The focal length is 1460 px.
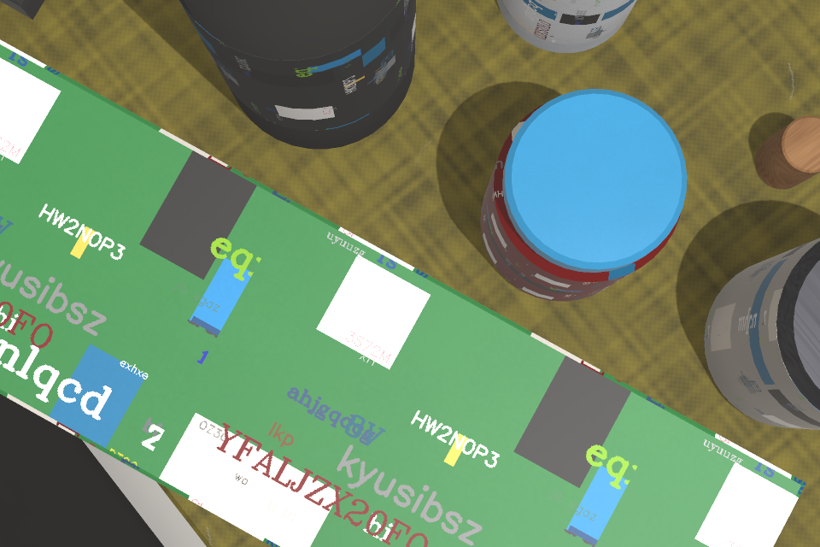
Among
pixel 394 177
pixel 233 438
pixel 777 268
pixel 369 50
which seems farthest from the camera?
pixel 394 177

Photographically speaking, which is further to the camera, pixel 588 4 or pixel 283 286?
pixel 588 4

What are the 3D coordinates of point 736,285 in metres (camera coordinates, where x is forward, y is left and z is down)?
(0.542, -0.121, 0.004)

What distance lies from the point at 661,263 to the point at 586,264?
123mm

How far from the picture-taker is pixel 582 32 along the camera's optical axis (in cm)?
55.1

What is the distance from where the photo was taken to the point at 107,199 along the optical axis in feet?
0.840

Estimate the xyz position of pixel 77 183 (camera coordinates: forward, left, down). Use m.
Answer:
(0.256, 0.058, -0.016)

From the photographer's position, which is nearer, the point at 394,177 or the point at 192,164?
the point at 192,164

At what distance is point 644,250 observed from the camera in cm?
46.1

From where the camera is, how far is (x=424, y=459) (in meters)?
0.252

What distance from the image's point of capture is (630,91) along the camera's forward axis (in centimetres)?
58.2

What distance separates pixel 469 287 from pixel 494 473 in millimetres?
324

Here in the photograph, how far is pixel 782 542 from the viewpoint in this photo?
56.6 cm

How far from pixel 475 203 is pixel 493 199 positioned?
0.090 meters

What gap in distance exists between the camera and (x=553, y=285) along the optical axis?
508 mm

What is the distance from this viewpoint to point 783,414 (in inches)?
19.83

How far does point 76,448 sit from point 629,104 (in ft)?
3.217
